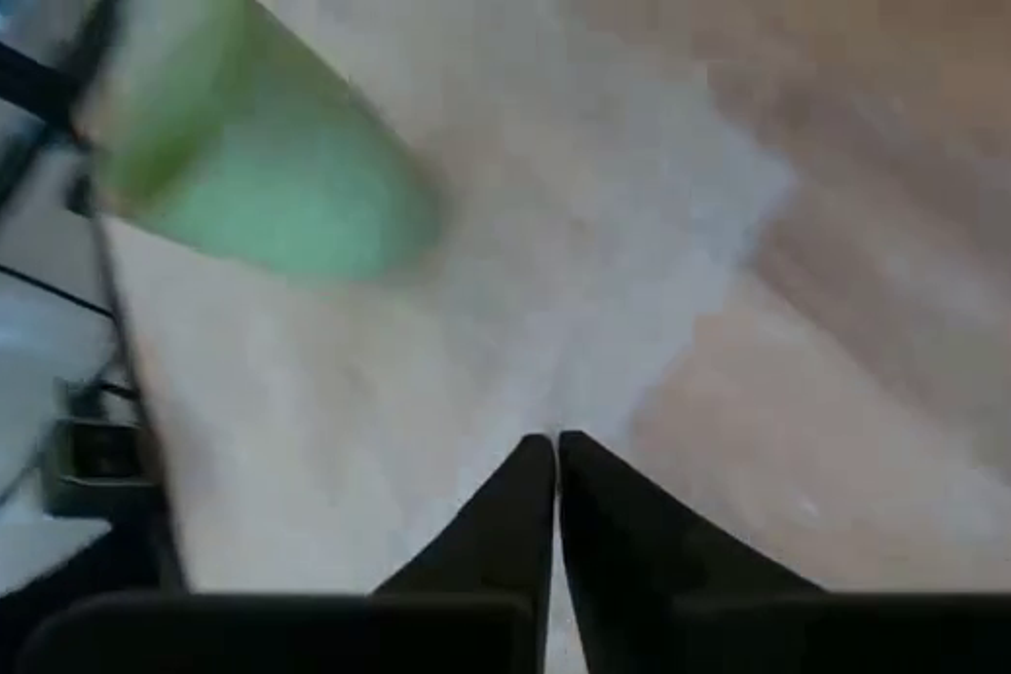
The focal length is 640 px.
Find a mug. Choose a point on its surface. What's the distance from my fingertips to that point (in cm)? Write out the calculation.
Where the fingertips would meet: at (560, 459), depth ≈ 10.9 cm
Mug: at (262, 166), depth ≈ 20.2 cm
Ahead = object depth − fingertip depth = 20.2 − 10.9 = 9.3 cm
Right of the fingertips ≈ -8.7 cm
Down from the fingertips ≈ -7.8 cm
Straight-line distance = √(ahead² + right² + down²) = √(9.3² + (-8.7)² + (-7.8)²) = 14.9 cm
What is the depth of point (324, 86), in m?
0.21
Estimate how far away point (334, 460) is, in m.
0.28
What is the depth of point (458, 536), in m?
0.07
